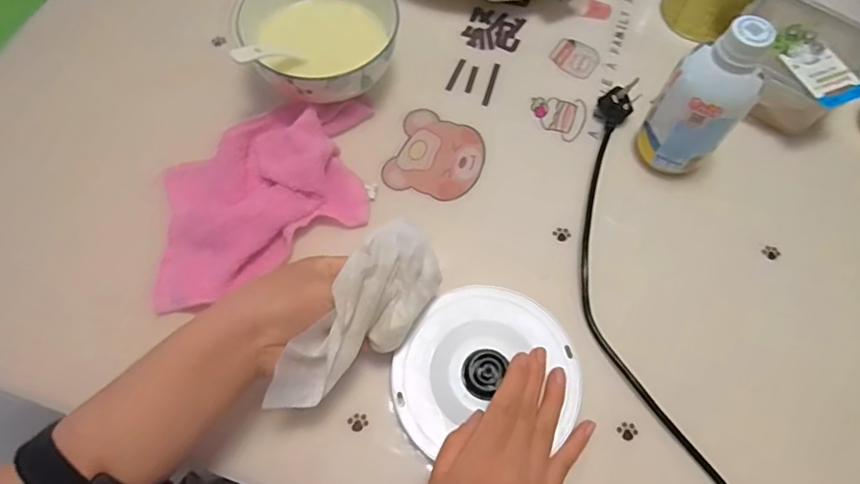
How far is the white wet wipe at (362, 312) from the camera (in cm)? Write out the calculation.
Edges: (404, 221), (268, 408)
Real size ≈ 16.1 cm
Size in the image = √((404 - 268)² + (408 - 221)²) = 231 px
Focal length ≈ 530 px
Distance from the camera = focal length · real size / size in the image = 530 · 16.1 / 231 = 36.9 cm
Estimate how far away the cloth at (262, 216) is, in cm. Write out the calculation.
Edges: (155, 311), (370, 106)
Real size ≈ 25.2 cm
Size in the image = √((370 - 155)² + (311 - 106)²) = 297 px
Distance from the camera = focal length · real size / size in the image = 530 · 25.2 / 297 = 45.0 cm
